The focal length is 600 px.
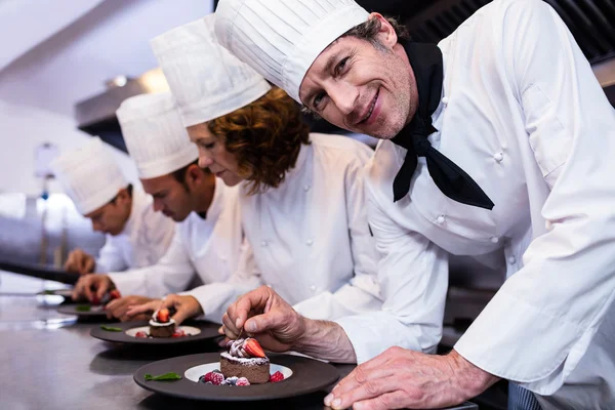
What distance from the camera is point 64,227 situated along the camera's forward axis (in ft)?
20.0

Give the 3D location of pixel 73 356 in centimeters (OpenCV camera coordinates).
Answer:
(-61, 39, 155)

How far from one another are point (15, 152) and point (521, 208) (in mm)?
6805

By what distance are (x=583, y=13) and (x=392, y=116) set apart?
2.39ft

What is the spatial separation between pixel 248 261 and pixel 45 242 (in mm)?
4168

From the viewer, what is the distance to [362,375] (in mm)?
1080

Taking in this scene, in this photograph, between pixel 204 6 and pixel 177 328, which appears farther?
pixel 204 6

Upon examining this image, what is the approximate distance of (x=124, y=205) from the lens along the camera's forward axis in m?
3.84

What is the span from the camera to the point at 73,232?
6.10 metres

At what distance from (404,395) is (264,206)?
4.14 ft

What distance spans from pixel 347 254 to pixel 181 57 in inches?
35.6

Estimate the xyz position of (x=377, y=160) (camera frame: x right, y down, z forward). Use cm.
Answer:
(20, -13, 168)

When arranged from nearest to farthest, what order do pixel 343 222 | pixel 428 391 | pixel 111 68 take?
pixel 428 391, pixel 343 222, pixel 111 68

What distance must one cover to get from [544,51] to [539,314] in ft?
1.70

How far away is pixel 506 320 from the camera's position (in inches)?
42.6

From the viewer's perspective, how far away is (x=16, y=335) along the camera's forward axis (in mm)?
1917

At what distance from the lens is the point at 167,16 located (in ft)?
18.1

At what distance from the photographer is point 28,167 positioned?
7.02m

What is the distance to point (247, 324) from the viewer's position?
1.27 metres

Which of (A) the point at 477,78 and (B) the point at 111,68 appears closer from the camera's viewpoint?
(A) the point at 477,78

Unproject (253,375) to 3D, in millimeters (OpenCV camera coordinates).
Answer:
(-104, 331, 1153)

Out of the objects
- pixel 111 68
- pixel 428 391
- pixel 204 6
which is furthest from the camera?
pixel 111 68
